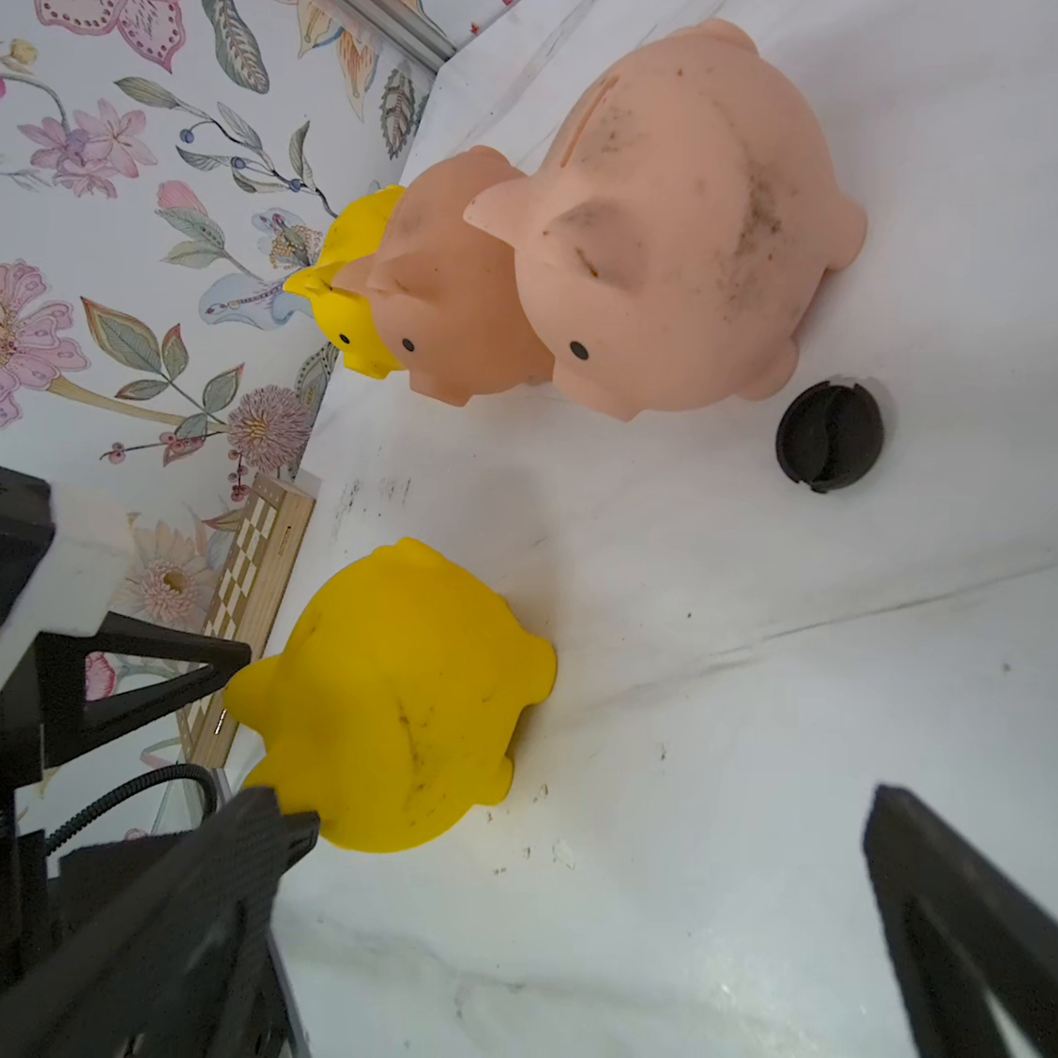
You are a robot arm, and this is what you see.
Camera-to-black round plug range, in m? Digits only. 0.209
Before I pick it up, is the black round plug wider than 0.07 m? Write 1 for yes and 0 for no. 0
